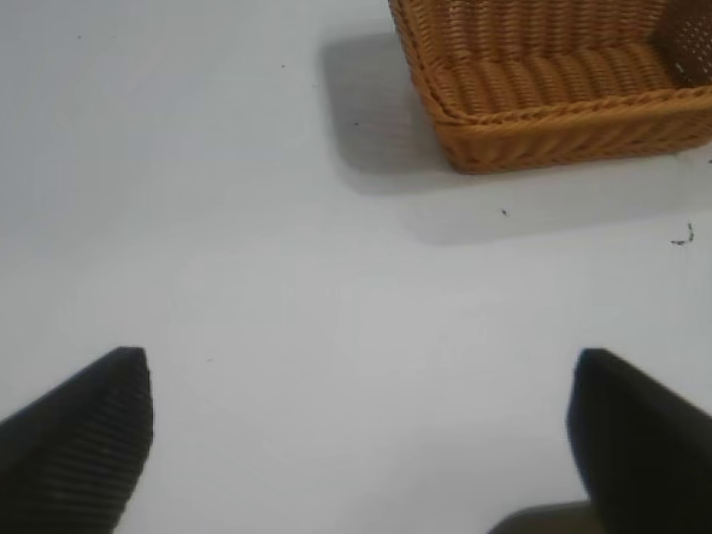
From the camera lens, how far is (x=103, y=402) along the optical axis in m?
0.103

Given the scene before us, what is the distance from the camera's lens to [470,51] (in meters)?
0.502

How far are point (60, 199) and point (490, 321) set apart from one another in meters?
0.307

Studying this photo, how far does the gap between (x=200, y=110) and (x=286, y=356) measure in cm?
23.0

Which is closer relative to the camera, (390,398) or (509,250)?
(390,398)

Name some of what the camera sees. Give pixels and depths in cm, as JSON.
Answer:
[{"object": "basket", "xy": [552, 128], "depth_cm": 37.4}]

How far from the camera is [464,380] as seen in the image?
0.355 metres

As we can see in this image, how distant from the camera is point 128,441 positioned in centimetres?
11.4

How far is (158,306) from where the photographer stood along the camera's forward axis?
0.392 meters

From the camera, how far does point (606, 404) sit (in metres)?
0.108

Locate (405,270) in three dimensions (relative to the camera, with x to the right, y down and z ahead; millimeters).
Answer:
(32, 2, 400)

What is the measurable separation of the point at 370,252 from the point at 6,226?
249 mm

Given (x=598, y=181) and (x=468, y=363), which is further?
(x=598, y=181)

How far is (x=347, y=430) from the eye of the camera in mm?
341

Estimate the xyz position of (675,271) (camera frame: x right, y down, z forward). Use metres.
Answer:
(0.203, 0.003, 0.395)

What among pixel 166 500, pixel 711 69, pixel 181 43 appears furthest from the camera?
pixel 181 43

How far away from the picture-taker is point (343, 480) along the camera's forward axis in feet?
1.070

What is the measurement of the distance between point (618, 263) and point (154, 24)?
437mm
